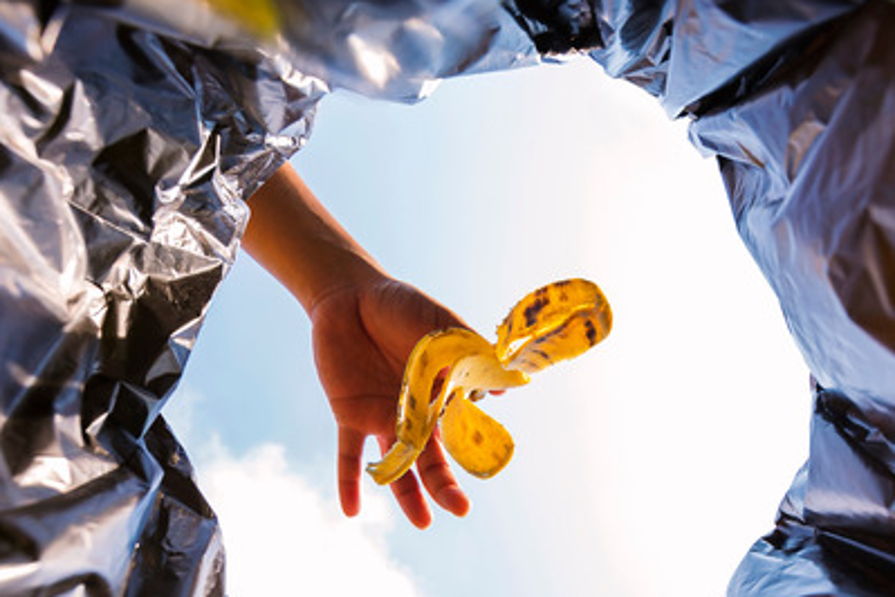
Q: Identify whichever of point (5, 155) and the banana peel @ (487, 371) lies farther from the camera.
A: the banana peel @ (487, 371)
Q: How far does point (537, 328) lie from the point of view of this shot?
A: 479 mm
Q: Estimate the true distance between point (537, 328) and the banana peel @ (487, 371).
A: 41 mm
